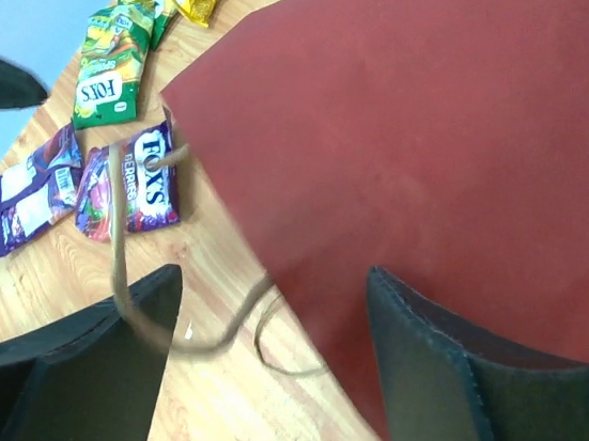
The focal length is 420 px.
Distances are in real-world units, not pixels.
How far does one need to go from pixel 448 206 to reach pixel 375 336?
56 mm

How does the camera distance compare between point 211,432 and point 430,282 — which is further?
point 211,432

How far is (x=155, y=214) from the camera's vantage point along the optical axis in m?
0.43

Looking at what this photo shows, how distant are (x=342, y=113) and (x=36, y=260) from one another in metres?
0.52

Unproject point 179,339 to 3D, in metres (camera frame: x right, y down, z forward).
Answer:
(-0.112, 0.115, 0.400)

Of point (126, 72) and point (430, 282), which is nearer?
point (430, 282)

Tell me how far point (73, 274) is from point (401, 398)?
1.606 ft

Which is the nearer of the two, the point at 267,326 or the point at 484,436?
the point at 484,436

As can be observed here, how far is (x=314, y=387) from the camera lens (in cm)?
32.9

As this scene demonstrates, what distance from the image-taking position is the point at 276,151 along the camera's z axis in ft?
0.55

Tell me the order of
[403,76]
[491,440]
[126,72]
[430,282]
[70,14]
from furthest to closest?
[70,14]
[126,72]
[403,76]
[430,282]
[491,440]

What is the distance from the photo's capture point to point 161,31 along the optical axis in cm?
53.1

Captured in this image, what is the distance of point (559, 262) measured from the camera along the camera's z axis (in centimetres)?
14.4

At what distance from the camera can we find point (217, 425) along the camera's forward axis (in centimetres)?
35.8

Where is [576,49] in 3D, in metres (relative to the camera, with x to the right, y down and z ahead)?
(0.110, -0.067, 0.162)

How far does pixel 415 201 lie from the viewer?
15.6 centimetres

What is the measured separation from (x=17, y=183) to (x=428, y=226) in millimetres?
593

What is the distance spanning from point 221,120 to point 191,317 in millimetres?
269

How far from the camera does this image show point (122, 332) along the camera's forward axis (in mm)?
97

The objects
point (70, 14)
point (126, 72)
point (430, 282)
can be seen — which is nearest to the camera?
point (430, 282)

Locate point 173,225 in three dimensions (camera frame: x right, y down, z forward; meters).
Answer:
(-0.130, 0.006, 0.444)

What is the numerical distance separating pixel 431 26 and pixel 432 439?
0.525 feet

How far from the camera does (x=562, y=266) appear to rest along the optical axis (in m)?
0.14
